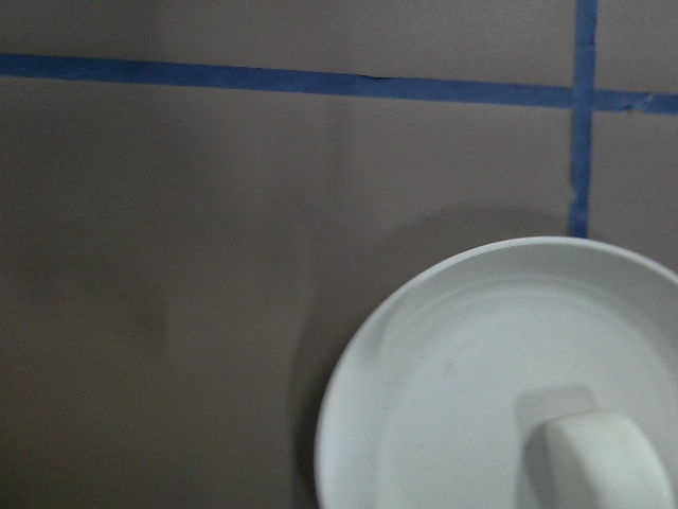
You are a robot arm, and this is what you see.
> Tell me how far into the scene the point at 265,345 sits, measured from the camera.
about 248 mm
> Is the point at 382,344 less than 580 mm out from the lens? Yes or no?
yes
> Camera-to-point at 620,376 range?
about 250 mm
> Camera distance of the point at 324,69?
about 243 mm
> What depth does the camera see the point at 500,286 at?
about 245 mm
> distance the point at 324,69 and the point at 382,344
about 138 mm
> Roughly how far is the point at 265,345 from the point at 620,376 in the actual scene?
about 181 mm
